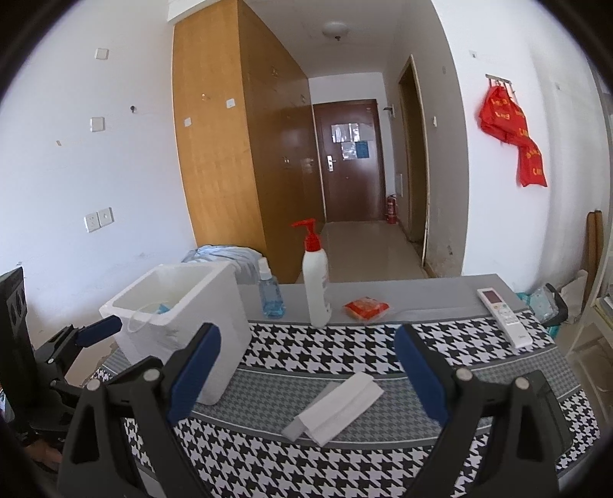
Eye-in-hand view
Q1. Could you tell me how far apart point (293,278) and point (231,217) really are?
A1. about 2.8 ft

Q2. depth of point (386,202)
A2. about 11.8 ft

Q3. Could you check if point (166,282) is closer to the camera than 2.1 ft?
A3. yes

Q4. I'd like to know which is nearer the camera: point (207,353) or point (272,259).
A4. point (207,353)

Q5. How far does the camera sit from point (231,217)?
A5. about 5.0 ft

Q6. Estimate depth: point (398,187).
A6. about 10.6 ft

Q7. In the actual world, point (386,202) is how far from point (166,282)?
A7. about 12.2 ft

